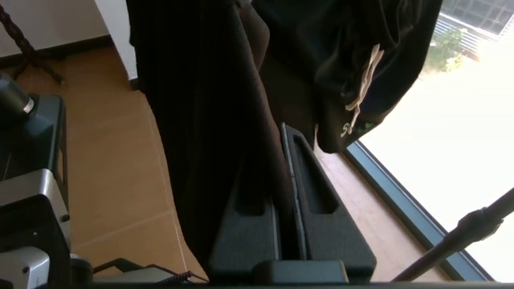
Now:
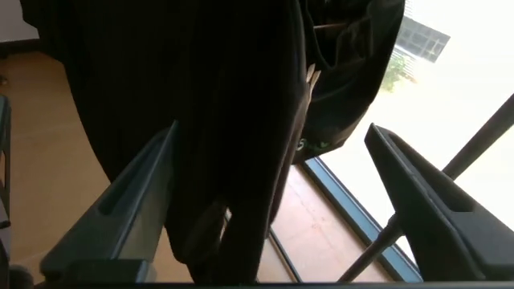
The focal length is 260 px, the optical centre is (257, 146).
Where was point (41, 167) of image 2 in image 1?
[95, 162]
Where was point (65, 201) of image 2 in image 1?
[117, 194]
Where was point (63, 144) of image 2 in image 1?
[112, 141]
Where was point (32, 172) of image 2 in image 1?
[88, 167]
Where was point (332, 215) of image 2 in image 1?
[379, 206]
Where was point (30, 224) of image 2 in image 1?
[89, 214]
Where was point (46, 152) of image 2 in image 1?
[98, 148]
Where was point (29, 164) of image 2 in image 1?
[85, 159]
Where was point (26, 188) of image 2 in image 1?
[84, 181]
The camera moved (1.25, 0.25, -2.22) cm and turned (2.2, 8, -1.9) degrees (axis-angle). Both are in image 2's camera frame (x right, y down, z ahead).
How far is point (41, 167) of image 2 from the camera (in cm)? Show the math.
In image 1: (95, 162)
Lens distortion: too large to triangulate
Estimated depth ≈ 128.3 cm
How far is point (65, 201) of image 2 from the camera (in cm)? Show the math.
In image 1: (117, 194)
Lens distortion: small
Corrected for the turn = (117, 194) rotated by (-2.2, -8, 1.9) degrees = (63, 204)
Shift in y = 204 − 201 = 3 px, too small to triangulate
Estimated depth ≈ 117.3 cm
